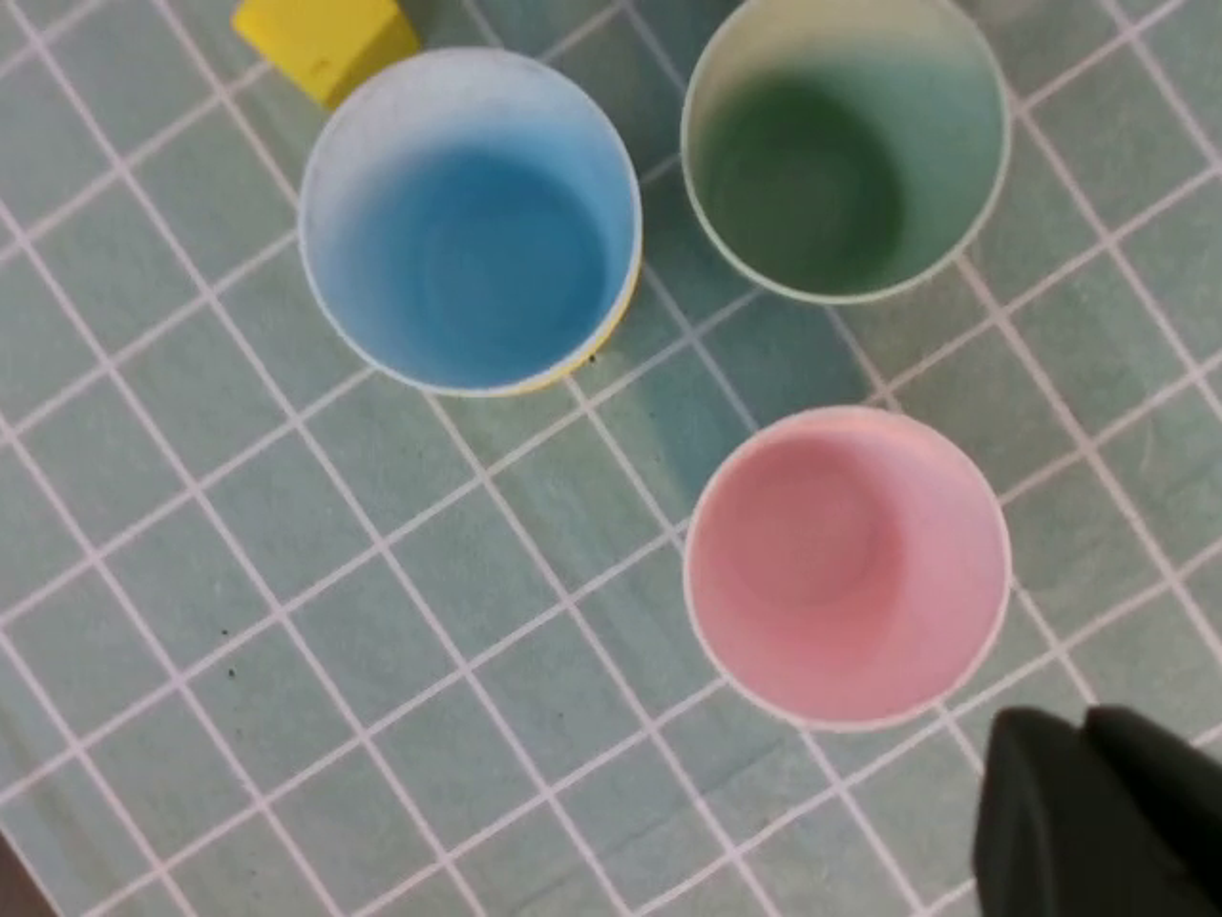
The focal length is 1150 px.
Is the pink cup seen at (x=846, y=568) too wide to go between the gripper's fingers at their full opening of 6 in? Answer yes or no.

no

Moving the pale green cup seen at (x=846, y=123) toward the light blue cup seen at (x=468, y=218): is that a move to the left or to the right in this view?

left

If you start at the light blue cup seen at (x=468, y=218) and move toward the pink cup seen at (x=846, y=568) in the picture, do you go down or up?

down

To bring the pink cup seen at (x=846, y=568) to the light blue cup seen at (x=468, y=218), should the robot move it toward the left or the right side of the image?

left

